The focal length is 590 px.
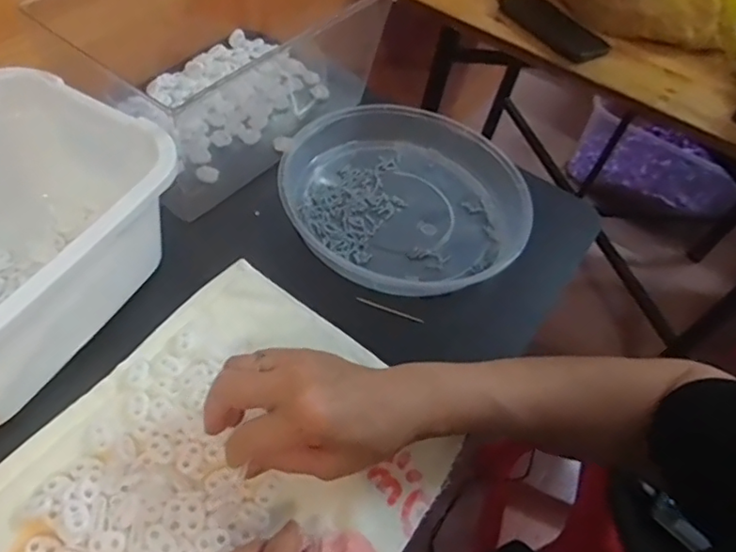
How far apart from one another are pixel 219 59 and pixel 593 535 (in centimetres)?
74.6

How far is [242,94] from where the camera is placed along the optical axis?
64.0 centimetres

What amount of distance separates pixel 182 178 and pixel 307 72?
232 millimetres

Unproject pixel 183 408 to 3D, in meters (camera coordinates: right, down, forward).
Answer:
(-0.135, 0.096, 0.417)

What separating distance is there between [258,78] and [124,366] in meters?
0.381

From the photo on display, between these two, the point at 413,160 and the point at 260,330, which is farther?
the point at 413,160

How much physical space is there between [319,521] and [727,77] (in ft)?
2.812

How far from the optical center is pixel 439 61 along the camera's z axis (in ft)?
3.893

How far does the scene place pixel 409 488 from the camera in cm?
41.9

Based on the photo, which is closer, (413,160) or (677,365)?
(677,365)

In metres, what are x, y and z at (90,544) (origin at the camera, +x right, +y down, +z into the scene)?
(-0.169, 0.162, 0.343)

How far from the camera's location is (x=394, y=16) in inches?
57.23

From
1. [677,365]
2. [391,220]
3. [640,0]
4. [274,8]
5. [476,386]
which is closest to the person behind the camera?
[476,386]

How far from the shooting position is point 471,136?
624mm

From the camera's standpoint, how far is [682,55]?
89.9 centimetres

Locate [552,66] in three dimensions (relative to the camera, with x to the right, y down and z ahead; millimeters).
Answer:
(256, -296, 848)

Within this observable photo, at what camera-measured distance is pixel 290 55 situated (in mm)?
702

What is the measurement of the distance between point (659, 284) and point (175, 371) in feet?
5.739

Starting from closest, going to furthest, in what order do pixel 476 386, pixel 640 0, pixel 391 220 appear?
pixel 476 386
pixel 391 220
pixel 640 0

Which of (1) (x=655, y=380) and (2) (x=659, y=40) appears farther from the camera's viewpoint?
(2) (x=659, y=40)

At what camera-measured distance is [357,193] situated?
585mm

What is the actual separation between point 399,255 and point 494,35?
49.1cm

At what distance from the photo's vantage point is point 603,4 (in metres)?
0.878
